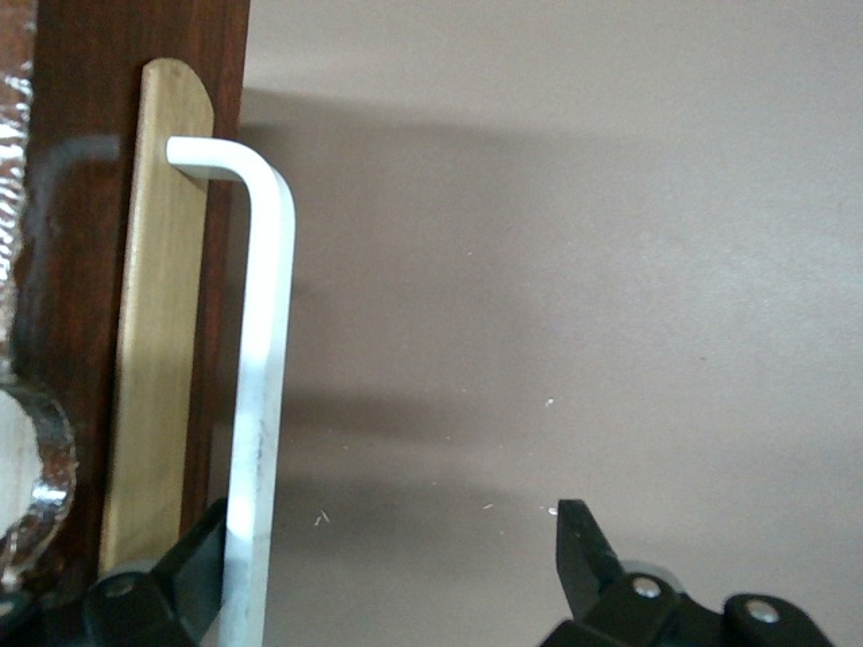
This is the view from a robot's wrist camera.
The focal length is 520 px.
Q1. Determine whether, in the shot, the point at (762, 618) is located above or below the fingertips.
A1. Below

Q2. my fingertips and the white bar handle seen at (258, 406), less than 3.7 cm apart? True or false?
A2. False

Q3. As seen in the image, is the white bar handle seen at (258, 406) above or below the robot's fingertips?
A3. Above

